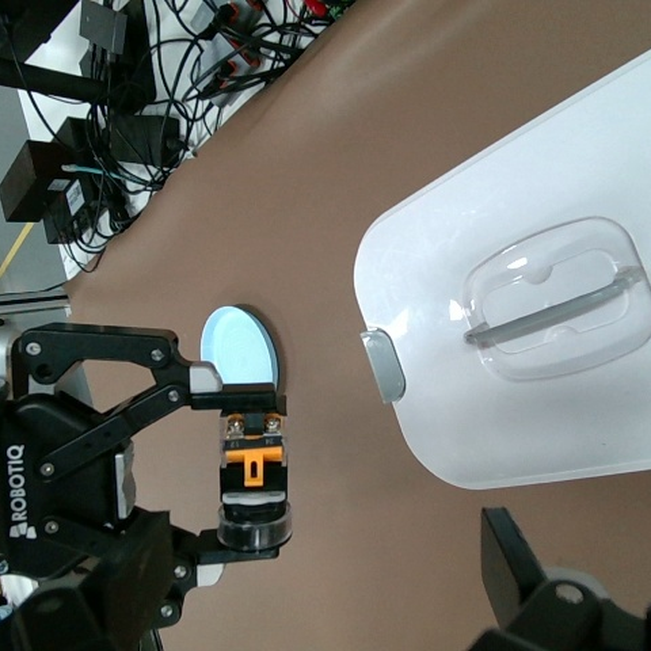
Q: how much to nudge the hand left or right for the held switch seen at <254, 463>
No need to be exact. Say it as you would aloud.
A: Four centimetres left.
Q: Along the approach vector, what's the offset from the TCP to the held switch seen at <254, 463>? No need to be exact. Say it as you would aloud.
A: Eight centimetres.
